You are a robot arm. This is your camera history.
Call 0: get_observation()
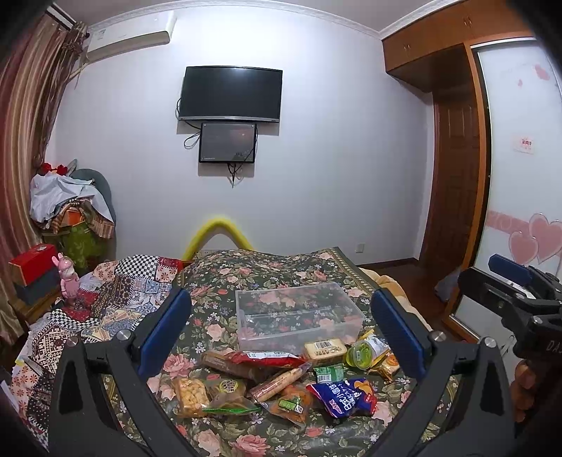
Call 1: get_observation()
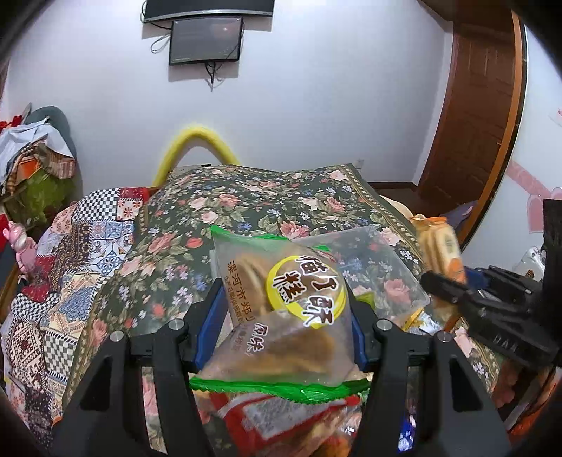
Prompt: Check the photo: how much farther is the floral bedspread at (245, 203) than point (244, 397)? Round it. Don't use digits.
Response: Thirty-one centimetres.

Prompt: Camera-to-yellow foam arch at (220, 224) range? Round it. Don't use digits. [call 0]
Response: One hundred fifty-nine centimetres.

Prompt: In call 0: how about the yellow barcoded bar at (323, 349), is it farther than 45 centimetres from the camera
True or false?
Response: False.

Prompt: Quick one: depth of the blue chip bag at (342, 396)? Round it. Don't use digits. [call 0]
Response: Twenty-three centimetres.

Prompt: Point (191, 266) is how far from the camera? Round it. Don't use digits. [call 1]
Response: Thirty-two centimetres.

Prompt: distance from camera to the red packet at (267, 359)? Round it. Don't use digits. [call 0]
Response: Twenty-nine centimetres.

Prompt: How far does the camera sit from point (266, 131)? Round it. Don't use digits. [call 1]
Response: One hundred thirty-three centimetres.

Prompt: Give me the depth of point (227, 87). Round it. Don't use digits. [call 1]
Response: One hundred six centimetres.

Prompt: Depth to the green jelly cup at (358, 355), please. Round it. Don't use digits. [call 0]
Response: Thirty-three centimetres.

